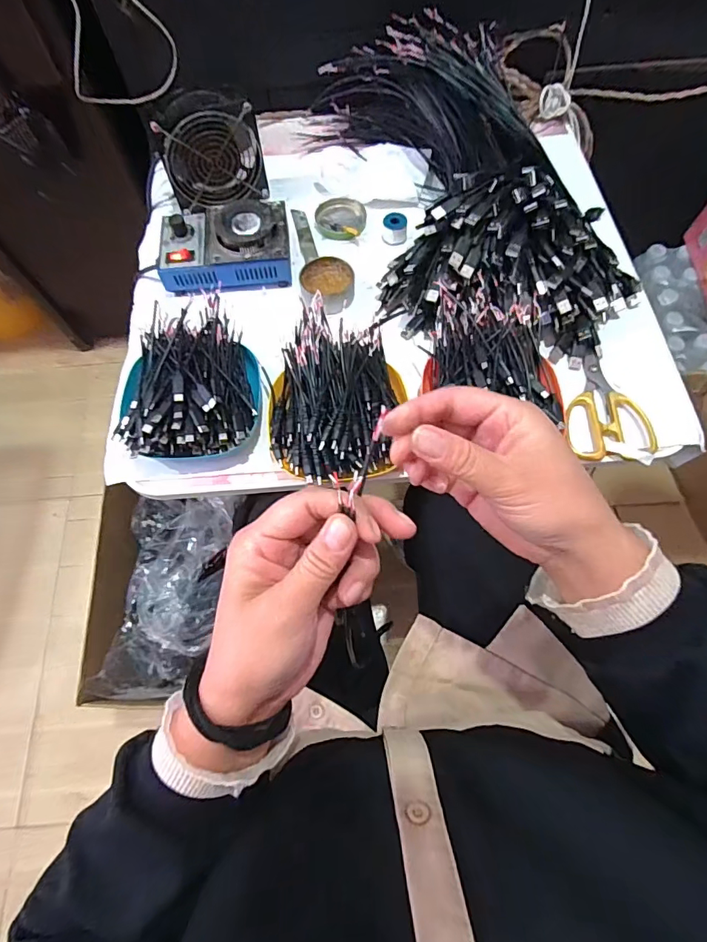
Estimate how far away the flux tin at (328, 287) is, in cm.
55.8
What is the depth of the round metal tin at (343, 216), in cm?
61.2
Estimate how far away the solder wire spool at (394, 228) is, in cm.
58.6
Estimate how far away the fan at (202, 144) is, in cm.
58.3
